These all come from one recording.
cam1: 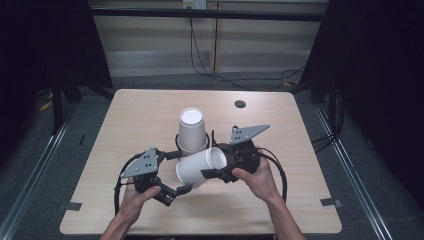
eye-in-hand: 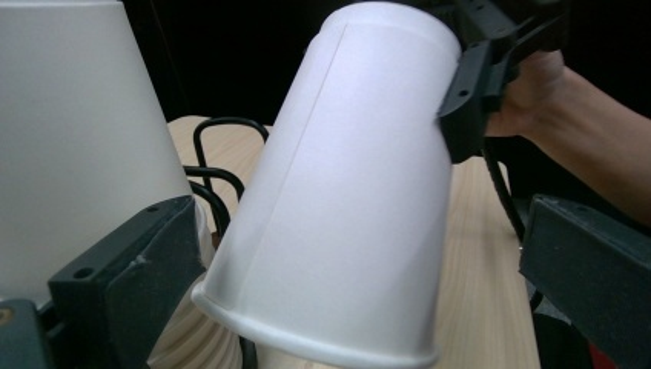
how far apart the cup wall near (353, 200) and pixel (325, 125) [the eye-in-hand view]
I get 22 mm.
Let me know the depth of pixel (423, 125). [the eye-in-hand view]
Roughly 90 mm from the viewpoint.
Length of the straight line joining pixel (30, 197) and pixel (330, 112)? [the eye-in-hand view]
The distance is about 100 mm.
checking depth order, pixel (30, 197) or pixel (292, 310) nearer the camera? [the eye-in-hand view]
Pixel (292, 310) is in front.
